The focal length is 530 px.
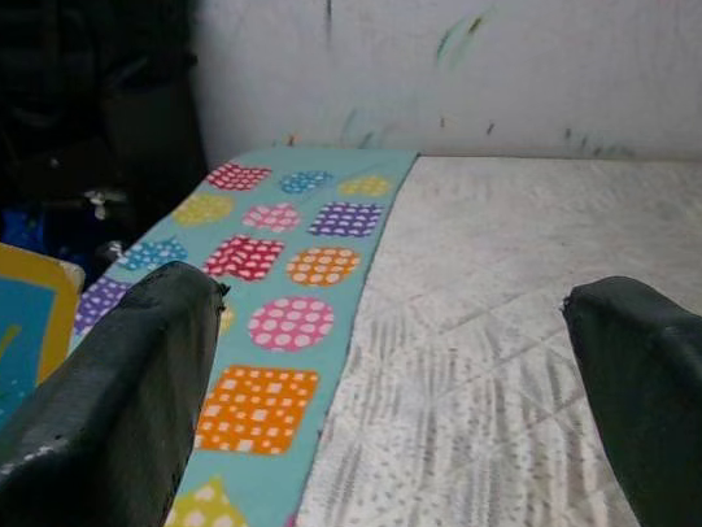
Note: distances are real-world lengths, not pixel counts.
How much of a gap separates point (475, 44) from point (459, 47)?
35mm

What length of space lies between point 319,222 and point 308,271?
17.1 cm

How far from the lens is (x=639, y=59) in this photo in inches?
44.89

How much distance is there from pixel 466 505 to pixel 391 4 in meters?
1.074

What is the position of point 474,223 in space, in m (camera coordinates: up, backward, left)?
(0.075, -0.991, -0.232)

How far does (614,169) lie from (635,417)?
1246mm

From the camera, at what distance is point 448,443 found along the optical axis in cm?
56.8

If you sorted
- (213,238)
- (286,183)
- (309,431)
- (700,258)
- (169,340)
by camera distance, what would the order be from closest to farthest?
(169,340) → (309,431) → (700,258) → (213,238) → (286,183)

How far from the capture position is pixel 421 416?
0.603 meters

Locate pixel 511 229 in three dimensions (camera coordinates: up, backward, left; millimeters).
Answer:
(63, -966, -296)

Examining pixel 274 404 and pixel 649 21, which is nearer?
pixel 274 404

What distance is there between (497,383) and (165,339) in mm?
615

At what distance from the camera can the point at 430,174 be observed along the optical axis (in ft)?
3.962

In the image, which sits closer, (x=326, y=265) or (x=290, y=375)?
(x=290, y=375)

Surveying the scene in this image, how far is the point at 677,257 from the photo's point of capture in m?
0.847

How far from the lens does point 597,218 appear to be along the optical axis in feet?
3.214

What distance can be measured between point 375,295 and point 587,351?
28.35 inches

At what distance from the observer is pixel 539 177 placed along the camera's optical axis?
1.163m

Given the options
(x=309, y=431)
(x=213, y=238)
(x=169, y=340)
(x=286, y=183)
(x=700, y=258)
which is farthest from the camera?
(x=286, y=183)

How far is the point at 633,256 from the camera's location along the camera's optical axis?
858mm

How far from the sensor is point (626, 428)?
8.4cm

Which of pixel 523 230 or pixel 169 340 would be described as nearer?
pixel 169 340

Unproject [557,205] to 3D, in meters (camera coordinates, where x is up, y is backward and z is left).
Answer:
(0.114, -1.032, -0.405)
